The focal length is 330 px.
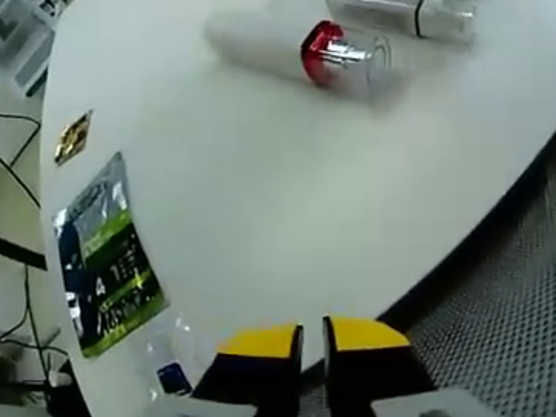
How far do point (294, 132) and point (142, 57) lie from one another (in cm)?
25.7

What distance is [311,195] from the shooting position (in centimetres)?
19.8

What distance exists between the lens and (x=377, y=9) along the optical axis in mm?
205

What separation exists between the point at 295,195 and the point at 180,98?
0.520 feet

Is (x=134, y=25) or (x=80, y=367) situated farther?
(x=134, y=25)

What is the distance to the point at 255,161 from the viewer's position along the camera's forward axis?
0.222m

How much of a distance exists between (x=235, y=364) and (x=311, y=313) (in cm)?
9.6

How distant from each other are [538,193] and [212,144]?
0.229 m

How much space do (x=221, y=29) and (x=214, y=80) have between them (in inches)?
1.84

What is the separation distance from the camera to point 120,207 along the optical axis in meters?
0.261

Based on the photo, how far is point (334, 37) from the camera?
19.7cm

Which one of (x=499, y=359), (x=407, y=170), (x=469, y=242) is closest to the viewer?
(x=499, y=359)

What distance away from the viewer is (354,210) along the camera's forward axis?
185mm

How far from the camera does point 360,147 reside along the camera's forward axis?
0.644 ft

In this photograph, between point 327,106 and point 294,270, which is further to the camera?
point 327,106

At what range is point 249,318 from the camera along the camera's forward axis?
0.187m

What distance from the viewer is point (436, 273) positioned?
6.19 inches

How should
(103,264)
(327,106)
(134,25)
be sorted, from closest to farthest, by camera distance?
1. (327,106)
2. (103,264)
3. (134,25)

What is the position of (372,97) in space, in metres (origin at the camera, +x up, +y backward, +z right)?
(0.075, -0.205, 0.064)

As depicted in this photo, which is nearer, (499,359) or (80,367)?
(499,359)

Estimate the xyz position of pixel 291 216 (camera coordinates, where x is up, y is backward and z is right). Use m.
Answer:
(-0.005, -0.199, 0.008)

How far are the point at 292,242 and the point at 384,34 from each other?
177mm

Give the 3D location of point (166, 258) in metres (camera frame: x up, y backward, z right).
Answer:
(-0.037, -0.224, -0.081)
